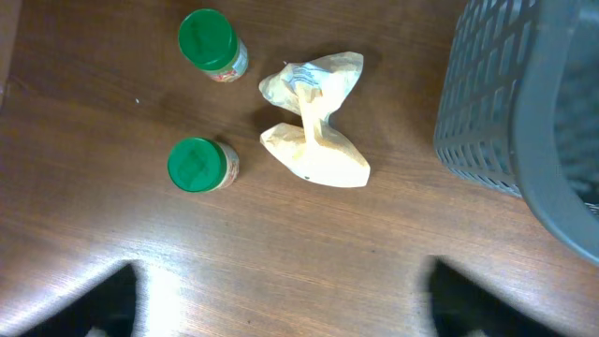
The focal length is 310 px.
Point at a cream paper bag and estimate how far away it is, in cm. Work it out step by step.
Location: (309, 89)
Edges: (309, 62), (316, 183)
Size in pixels = √((316 - 309)² + (183 - 62)²) = 121 px
Actual size ≈ 15.1 cm
Distance = focal length · actual size / size in pixels = 310 · 15.1 / 121 = 38.7 cm
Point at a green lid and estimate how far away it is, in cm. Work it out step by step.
Location: (209, 42)
Edges: (186, 18), (229, 61)
Size in pixels = √((229 - 186)² + (61 - 18)²) = 61 px
Actual size ≈ 7.0 cm
Distance = focal length · actual size / size in pixels = 310 · 7.0 / 61 = 35.6 cm
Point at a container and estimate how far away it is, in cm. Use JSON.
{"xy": [517, 130], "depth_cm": 13.6}
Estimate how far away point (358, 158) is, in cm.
37.6
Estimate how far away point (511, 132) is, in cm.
13.8
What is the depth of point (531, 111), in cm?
13.5
